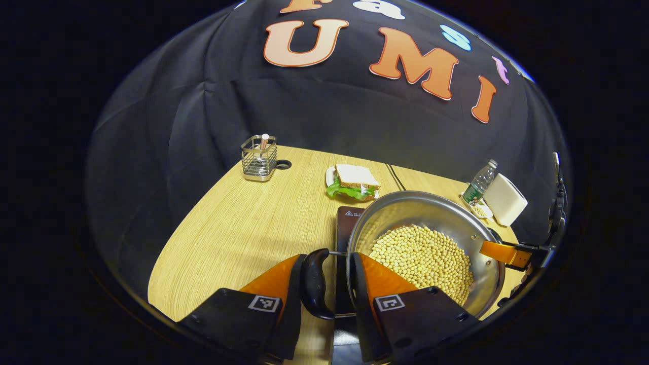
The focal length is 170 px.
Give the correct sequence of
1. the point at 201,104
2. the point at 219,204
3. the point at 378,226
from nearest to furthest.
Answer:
1. the point at 378,226
2. the point at 219,204
3. the point at 201,104

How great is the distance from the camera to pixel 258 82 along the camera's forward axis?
0.439m

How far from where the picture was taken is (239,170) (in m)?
0.431

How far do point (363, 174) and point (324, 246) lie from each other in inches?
9.57

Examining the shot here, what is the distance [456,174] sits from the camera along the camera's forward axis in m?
0.595

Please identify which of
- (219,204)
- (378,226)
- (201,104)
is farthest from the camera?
(201,104)

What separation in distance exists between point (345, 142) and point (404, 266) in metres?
0.509

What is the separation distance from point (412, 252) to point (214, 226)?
35.5 centimetres

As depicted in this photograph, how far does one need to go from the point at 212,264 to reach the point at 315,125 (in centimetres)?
55.4

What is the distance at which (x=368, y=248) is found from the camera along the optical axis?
0.198m

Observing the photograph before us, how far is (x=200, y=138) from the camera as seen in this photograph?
44.7cm

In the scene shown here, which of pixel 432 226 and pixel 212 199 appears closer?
pixel 432 226

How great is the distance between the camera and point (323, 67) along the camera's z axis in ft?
1.288

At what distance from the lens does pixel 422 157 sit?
57.5 cm

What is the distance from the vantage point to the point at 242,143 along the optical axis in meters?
0.601

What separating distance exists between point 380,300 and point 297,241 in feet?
0.750

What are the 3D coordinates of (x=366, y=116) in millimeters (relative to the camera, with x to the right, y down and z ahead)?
(148, -263, 501)

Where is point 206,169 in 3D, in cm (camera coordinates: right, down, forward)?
(-46.6, -6.6, 52.4)

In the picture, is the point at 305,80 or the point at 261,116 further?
the point at 261,116

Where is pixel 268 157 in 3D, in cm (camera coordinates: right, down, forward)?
(-14.2, -7.8, 40.3)

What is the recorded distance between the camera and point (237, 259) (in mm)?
214

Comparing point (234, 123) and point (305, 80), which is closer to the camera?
point (305, 80)

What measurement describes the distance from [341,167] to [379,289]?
14.99 inches
